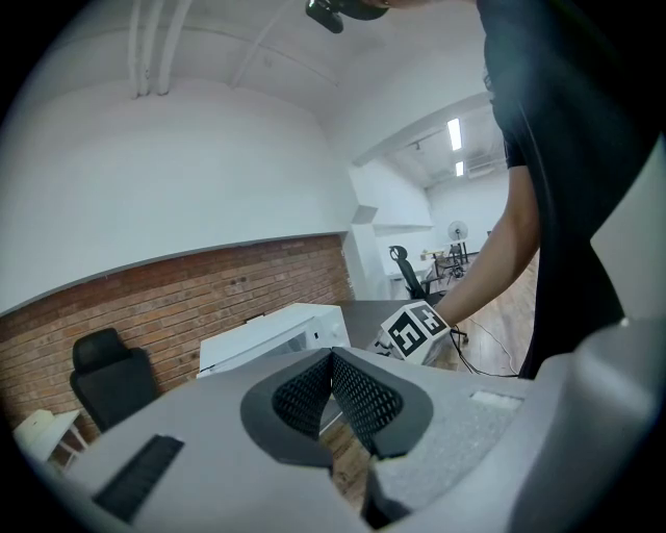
Camera-to-point at (x=245, y=327) range?
Close to 1.8 ft.

camera to the point at (x=399, y=262) distance pls
I'd say 5.1 ft.

From the camera's point of view, is the point at (x=300, y=287) more than 8.7 ft away? Reply YES or NO.
NO.

How far does the camera sit from the point at (x=280, y=219)?
Maybe 3.6 ft.

Work out how far the point at (x=465, y=343) is from the camera's viewpoint.
Around 4.0 ft.

What depth would a depth sensor at the camera report for the point at (x=380, y=152)?
4.7 ft or so.

